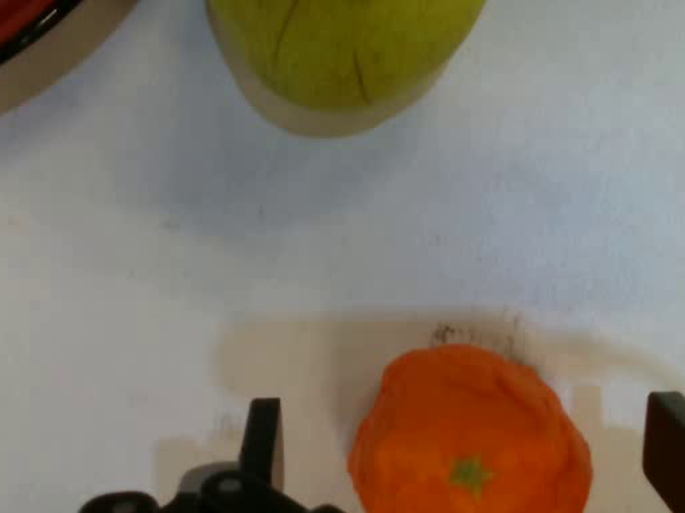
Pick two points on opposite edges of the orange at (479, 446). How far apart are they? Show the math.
True size: about 6.3 cm
Edges: (349, 456), (584, 439)
Size in pixels = sqrt((584 - 349)^2 + (456 - 439)^2) = 236 px
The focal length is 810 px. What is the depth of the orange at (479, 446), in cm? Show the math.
Distance = focal length * true size / size in pixels = 810 * 6.3 / 236 = 21.6 cm
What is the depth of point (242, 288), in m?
0.254
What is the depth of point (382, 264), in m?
0.248
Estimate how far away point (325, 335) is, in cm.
25.0
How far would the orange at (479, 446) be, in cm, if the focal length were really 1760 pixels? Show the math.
Distance = focal length * true size / size in pixels = 1760 * 6.3 / 236 = 47.0 cm
